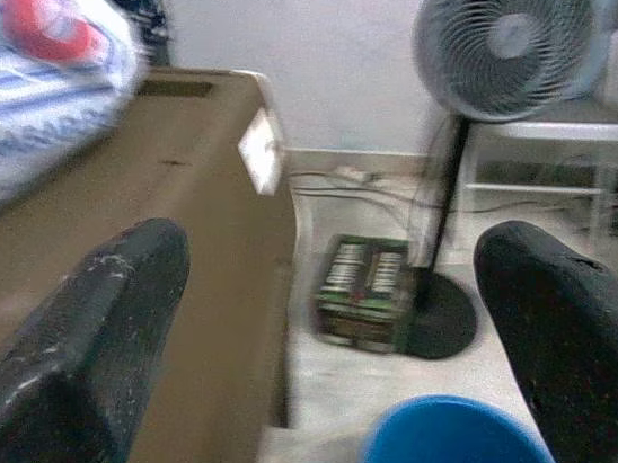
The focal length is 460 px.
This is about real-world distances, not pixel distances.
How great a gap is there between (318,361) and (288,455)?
0.687ft

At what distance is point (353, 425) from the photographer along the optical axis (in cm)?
89.6

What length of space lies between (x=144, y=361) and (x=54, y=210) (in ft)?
0.812

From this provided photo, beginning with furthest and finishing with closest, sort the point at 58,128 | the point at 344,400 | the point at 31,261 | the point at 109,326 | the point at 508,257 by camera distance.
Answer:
the point at 344,400, the point at 58,128, the point at 31,261, the point at 508,257, the point at 109,326

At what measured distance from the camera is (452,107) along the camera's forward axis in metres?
0.697

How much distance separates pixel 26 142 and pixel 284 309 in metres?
0.243

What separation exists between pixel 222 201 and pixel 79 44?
137 mm

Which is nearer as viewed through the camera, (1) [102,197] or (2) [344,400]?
(1) [102,197]

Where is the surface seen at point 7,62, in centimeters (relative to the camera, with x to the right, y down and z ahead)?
(-18.0, -10.1, 26.7)

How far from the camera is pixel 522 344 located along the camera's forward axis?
85mm

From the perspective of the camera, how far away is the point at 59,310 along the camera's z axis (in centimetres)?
6.1

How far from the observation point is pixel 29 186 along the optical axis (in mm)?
304

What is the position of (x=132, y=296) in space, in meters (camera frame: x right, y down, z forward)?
(-0.027, 0.010, 0.069)

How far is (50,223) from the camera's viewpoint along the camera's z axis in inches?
10.77

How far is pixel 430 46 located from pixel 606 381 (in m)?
0.682

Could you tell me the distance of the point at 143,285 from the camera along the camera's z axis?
0.243 ft

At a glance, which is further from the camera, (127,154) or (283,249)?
(283,249)

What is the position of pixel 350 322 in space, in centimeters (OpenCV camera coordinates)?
(8.6, 19.3, 97.7)

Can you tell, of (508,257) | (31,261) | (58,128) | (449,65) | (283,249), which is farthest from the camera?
(449,65)

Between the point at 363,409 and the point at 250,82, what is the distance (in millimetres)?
715

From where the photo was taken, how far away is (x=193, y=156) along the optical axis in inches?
12.13

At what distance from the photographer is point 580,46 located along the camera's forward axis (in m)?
0.662

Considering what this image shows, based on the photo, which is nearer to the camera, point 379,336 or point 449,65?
point 449,65
